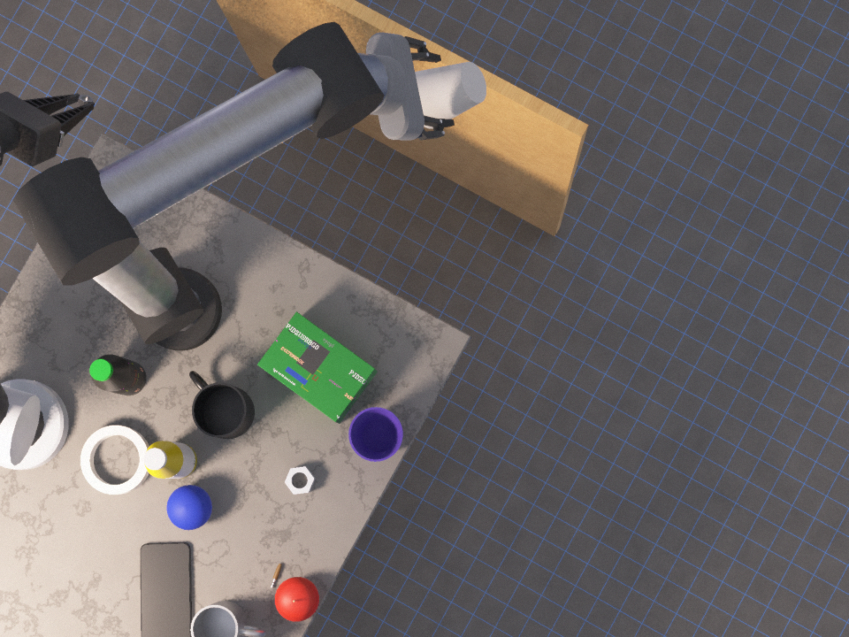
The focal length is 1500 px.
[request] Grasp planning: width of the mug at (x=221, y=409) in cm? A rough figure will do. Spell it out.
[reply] nine centimetres
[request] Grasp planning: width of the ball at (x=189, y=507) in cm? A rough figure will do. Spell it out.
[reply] seven centimetres
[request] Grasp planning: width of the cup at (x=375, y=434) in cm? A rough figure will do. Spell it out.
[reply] eight centimetres
